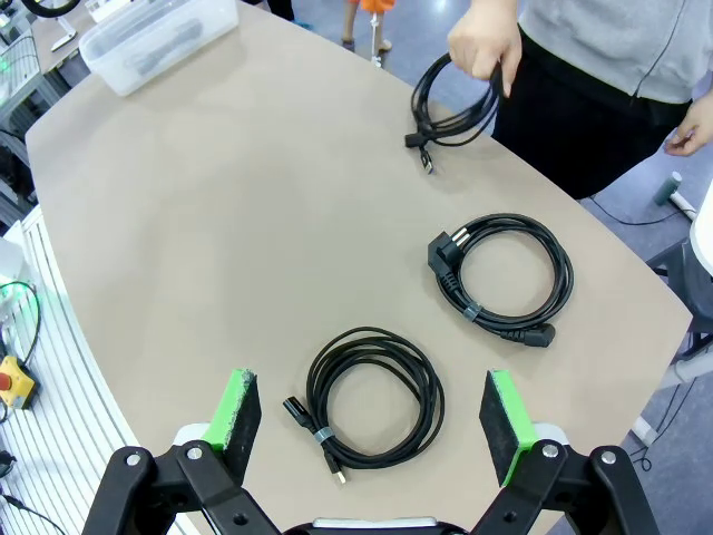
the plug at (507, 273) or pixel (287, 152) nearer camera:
plug at (507, 273)
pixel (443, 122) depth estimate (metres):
0.486
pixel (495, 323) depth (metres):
0.394
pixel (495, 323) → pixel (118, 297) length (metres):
0.471
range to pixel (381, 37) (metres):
1.793
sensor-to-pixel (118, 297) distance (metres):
0.477
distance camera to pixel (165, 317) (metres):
0.458
